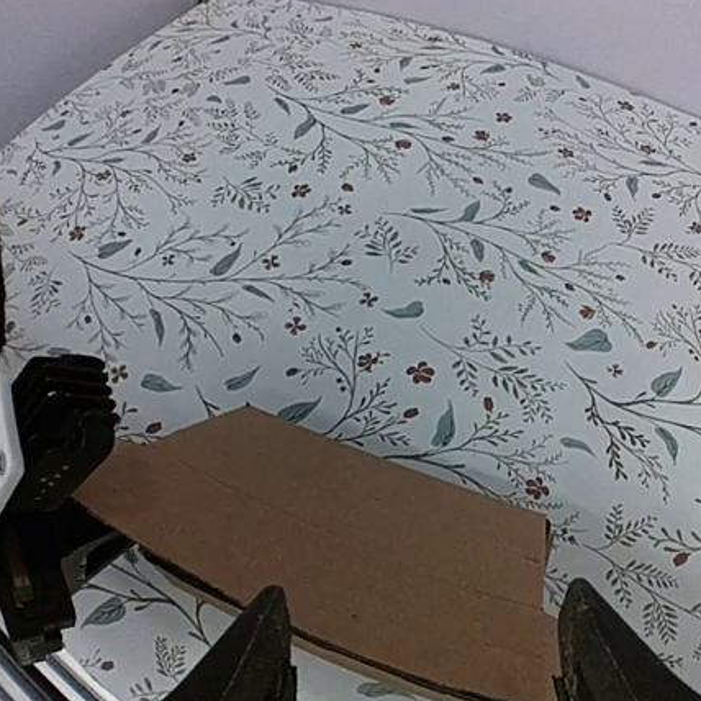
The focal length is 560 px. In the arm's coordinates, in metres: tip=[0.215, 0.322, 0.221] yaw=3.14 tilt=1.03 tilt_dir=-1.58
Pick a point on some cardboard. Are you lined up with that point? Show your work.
Cardboard: at (411, 575)
Spot straight below the gripper: (420, 630)
Error right in the image ≈ -0.003 m
Error up in the image ≈ 0.022 m
Image right, in the arm's axes = (cos(yaw), sin(yaw)) = (cos(3.14), sin(3.14)) = (-1.000, 0.002)
Image up, in the arm's axes = (-sin(yaw), cos(yaw)) = (-0.002, -1.000)
Move = error right × image right + error up × image up = -0.003 × (-1.000, 0.002) + 0.022 × (-0.002, -1.000) = (0.003, -0.022) m
Target = tip + move = (0.215, 0.322) + (0.003, -0.022) = (0.218, 0.300) m
Distance to move = √(0.003² + (-0.022)²) = 0.022 m
Lined up (within 0.02 m)? 0.022 ≥ 0.02, so no
